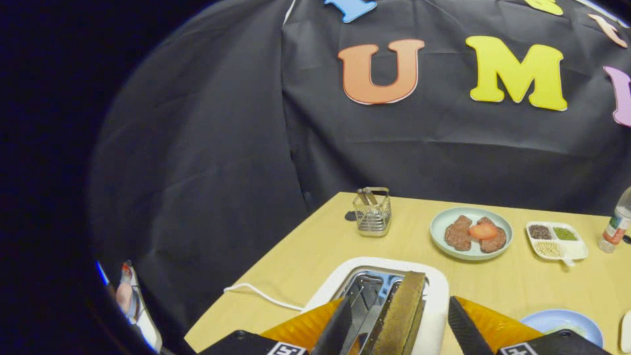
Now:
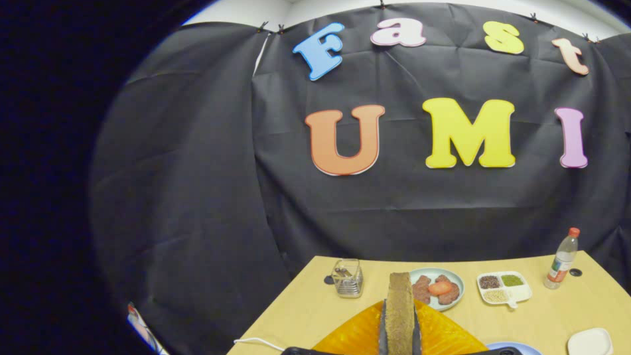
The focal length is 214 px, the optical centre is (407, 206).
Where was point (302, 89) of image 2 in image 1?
[335, 31]
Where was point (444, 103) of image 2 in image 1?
[489, 41]
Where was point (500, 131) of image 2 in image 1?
[550, 74]
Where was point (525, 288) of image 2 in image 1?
[580, 246]
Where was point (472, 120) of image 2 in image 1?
[519, 59]
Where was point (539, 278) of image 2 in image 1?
[592, 237]
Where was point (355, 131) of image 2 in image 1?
[392, 62]
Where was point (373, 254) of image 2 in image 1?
[405, 191]
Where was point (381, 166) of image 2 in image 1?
[420, 96]
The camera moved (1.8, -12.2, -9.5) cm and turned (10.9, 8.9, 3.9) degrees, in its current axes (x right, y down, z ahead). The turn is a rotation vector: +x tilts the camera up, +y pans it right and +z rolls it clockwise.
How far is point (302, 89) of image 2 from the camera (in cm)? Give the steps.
Same point in image 1: (335, 31)
Lens distortion: too large to triangulate
Estimated depth ≈ 69.5 cm
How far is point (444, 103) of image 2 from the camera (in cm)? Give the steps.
Same point in image 1: (489, 41)
Lens distortion: too large to triangulate
Estimated depth ≈ 70.1 cm
